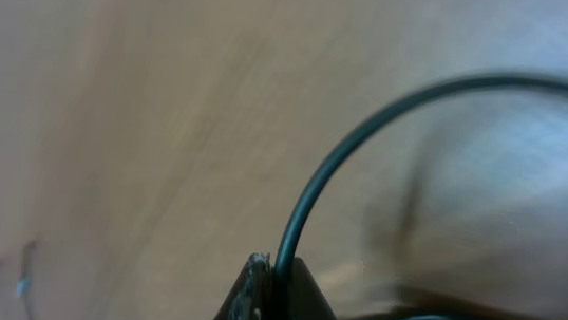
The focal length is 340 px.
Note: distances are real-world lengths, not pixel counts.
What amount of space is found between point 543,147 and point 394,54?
0.06 metres

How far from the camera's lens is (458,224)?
11.1 centimetres

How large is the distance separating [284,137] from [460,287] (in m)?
0.09

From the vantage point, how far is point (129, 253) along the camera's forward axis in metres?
0.30

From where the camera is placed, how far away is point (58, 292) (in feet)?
1.58

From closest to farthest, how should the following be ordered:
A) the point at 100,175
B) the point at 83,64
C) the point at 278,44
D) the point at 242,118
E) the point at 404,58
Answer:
the point at 404,58 → the point at 278,44 → the point at 242,118 → the point at 100,175 → the point at 83,64

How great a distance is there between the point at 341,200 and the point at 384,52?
6.1 cm

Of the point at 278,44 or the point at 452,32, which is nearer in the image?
the point at 452,32

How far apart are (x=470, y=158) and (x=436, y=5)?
2.07 inches

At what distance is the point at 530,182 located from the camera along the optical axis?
97mm

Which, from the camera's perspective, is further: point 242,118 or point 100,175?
point 100,175

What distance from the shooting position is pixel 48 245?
0.53 meters

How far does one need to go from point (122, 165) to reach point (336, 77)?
9.42 inches

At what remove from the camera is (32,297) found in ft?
2.03

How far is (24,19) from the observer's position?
36.9 cm

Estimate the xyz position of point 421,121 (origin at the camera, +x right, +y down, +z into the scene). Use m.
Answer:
(0.048, -0.013, 0.118)

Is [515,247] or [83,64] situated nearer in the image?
[515,247]

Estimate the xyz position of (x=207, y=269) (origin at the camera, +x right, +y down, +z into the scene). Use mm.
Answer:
(-47, 68, 214)

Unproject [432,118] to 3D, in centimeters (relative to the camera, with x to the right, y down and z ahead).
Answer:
(5.0, -1.4, 11.6)

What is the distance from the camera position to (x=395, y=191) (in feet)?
0.41

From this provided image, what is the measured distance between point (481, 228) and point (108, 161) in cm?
32.8

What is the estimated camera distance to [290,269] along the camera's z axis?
8.2cm

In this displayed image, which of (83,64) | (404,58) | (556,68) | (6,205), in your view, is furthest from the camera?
(6,205)
